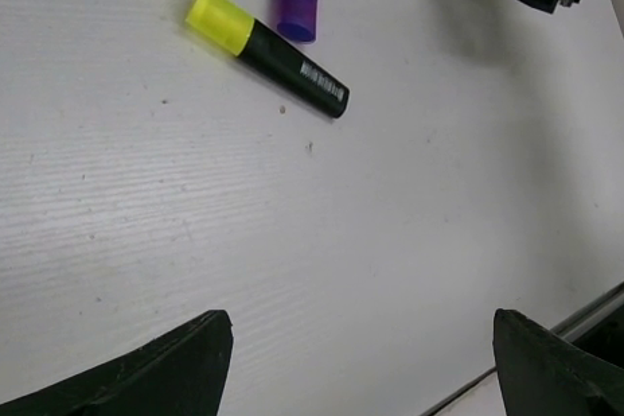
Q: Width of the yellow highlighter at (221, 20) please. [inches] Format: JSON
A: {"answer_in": 0.9}
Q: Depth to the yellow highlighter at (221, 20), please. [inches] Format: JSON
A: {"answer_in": 11.1}
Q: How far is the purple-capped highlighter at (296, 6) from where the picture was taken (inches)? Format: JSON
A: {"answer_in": 12.6}
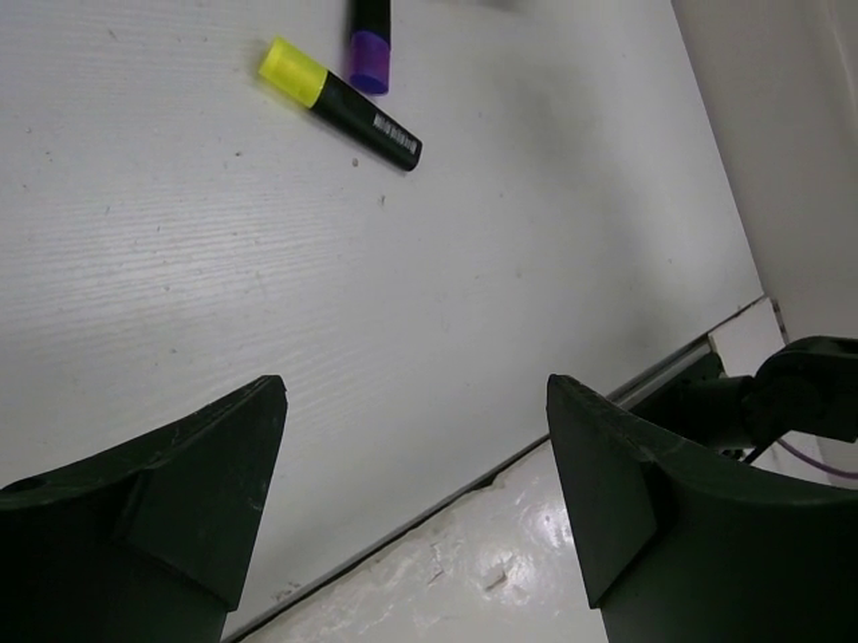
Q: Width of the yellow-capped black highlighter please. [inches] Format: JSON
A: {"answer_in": 0.9}
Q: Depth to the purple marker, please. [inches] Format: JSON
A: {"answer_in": 12.4}
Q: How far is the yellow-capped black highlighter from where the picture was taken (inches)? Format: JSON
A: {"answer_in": 11.0}
